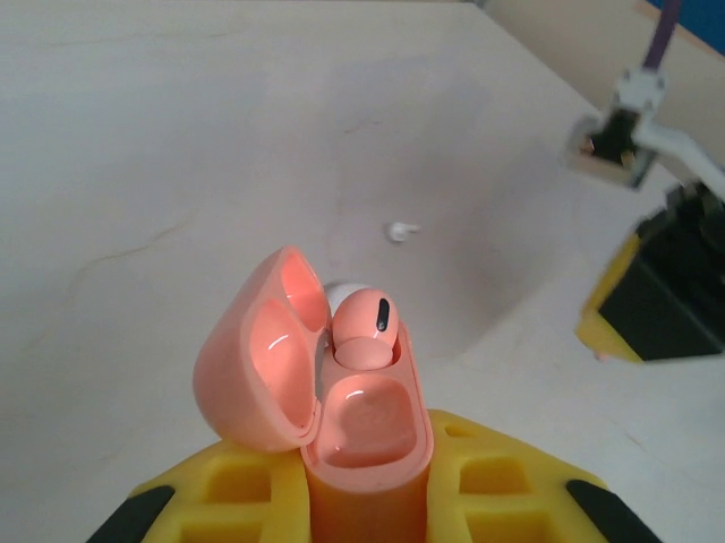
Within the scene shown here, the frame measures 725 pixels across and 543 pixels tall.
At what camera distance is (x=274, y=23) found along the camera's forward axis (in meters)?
0.50

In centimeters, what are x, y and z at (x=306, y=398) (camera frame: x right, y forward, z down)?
(-1.0, 7.5, 2.2)

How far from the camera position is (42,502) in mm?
196

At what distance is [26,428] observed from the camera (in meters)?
0.21

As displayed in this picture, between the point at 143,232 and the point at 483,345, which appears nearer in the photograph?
the point at 143,232

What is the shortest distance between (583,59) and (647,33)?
90 millimetres

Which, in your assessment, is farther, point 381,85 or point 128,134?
point 381,85

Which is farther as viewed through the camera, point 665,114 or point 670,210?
point 665,114

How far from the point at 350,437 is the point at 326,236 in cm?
27.2

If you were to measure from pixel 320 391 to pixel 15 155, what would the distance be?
32.2 cm

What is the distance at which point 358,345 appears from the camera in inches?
3.60

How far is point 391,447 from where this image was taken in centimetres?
7.3

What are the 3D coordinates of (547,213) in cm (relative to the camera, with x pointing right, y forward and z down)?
(19.1, 45.9, -6.0)

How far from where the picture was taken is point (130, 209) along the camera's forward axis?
29.7 centimetres

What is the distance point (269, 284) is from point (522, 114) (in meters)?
0.57

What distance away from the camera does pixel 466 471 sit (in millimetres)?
68

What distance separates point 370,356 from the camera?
9.1 cm

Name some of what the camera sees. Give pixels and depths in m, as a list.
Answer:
- open salmon-pink plastic charging case (368, 424): 0.078 m
